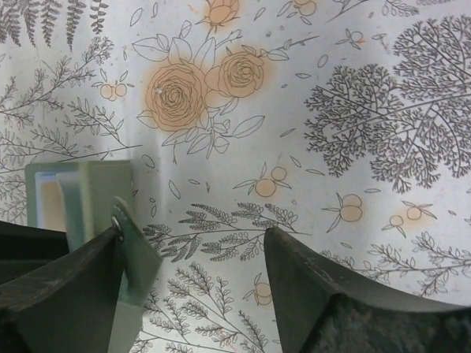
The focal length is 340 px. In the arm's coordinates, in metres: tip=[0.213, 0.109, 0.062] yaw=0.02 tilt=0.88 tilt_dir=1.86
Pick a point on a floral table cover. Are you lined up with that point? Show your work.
Floral table cover: at (317, 117)
Spot straight below the gripper: (224, 219)
Error right in the picture ≈ 0.051 m
Error up in the picture ≈ 0.058 m
Picture right, in the arm's axes = (cos(yaw), sin(yaw)) = (cos(0.02), sin(0.02)) = (1.000, 0.020)
Picture up, in the arm's axes = (-sin(yaw), cos(yaw)) = (-0.020, 1.000)
Move = error right × picture right + error up × picture up = 0.051 × (1.000, 0.020) + 0.058 × (-0.020, 1.000) = (0.050, 0.059) m
Goal = tip + move = (0.213, 0.109) + (0.050, 0.059) = (0.263, 0.168) m
Distance to move = √(0.050² + 0.059²) = 0.077 m
Lined up (within 0.02 m)? 0.077 ≥ 0.02, so no
